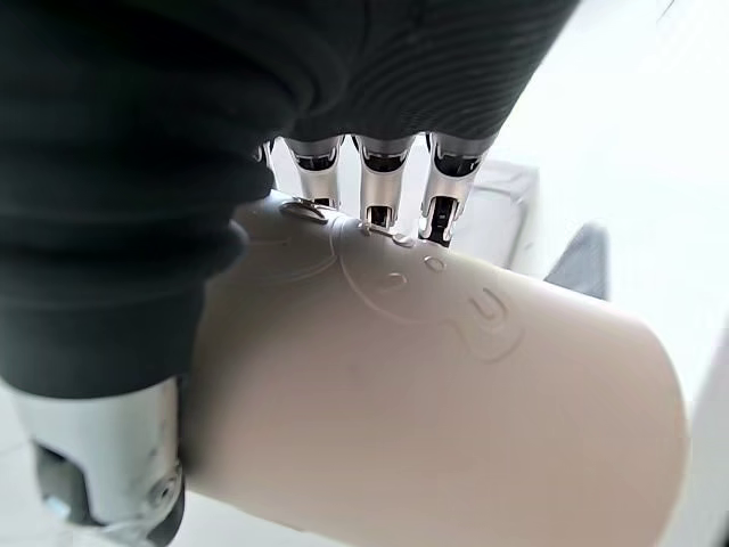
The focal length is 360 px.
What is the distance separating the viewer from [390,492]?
0.256 feet

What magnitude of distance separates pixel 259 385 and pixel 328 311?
2.3cm

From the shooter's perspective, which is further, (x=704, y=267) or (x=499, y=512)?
(x=704, y=267)

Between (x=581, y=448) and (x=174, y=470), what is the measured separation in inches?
3.47

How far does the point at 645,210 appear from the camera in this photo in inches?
10.60

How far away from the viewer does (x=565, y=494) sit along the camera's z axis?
79 mm

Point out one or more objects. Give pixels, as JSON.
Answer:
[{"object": "cup", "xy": [433, 388]}]

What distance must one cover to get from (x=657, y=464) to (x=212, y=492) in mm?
103

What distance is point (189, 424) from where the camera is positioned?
0.08 m

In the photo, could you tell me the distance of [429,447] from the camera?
78 millimetres

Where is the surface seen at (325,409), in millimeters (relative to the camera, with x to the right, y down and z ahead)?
(-5, 26, 79)

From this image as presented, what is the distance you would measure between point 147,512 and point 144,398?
0.03 metres

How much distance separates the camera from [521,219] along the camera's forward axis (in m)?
0.68

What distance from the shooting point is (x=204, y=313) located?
8.4 cm

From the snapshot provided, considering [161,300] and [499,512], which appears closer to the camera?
[161,300]

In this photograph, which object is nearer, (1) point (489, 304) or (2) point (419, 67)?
(2) point (419, 67)

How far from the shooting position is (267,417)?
8.0 cm

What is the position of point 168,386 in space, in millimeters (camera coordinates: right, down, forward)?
(-32, 18, 65)
